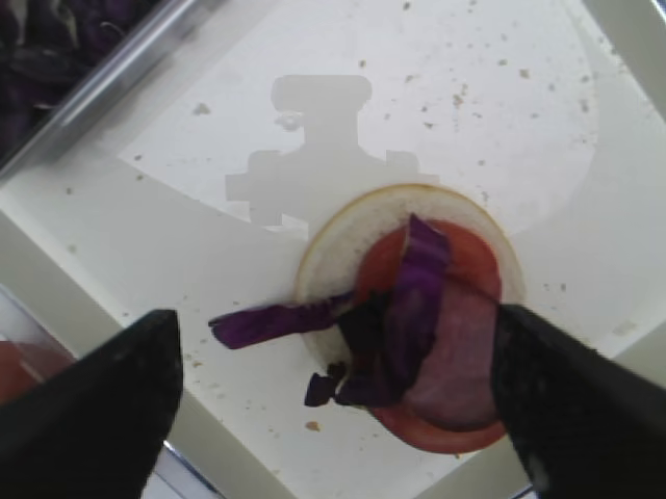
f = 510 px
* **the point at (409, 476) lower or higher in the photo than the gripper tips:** Lower
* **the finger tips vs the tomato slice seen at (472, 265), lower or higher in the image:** Lower
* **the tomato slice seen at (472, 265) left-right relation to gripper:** Right
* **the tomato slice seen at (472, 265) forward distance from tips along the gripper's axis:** 3.0 inches
